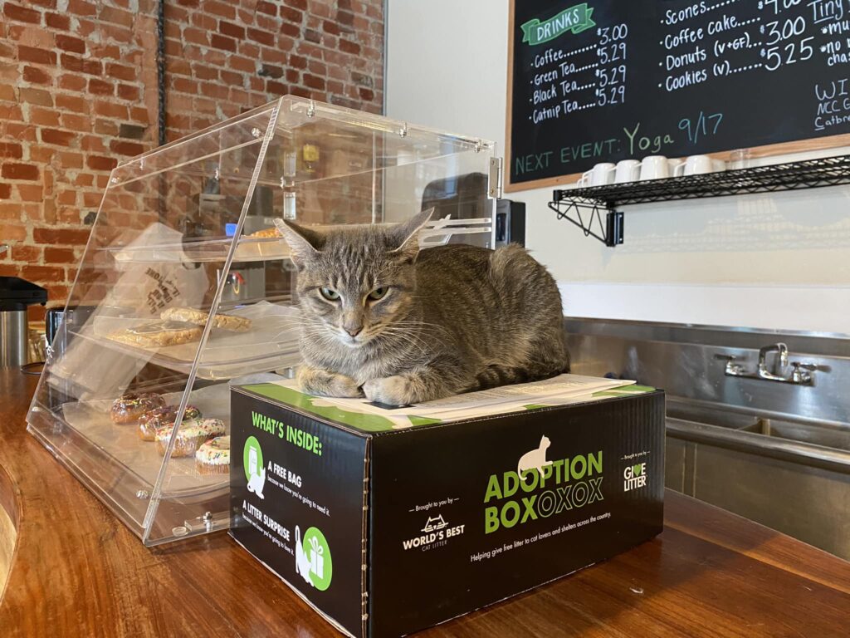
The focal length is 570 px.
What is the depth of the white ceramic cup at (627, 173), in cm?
198.9
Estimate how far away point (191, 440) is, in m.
0.892
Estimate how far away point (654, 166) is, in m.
1.901
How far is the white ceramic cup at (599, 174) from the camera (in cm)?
208.6
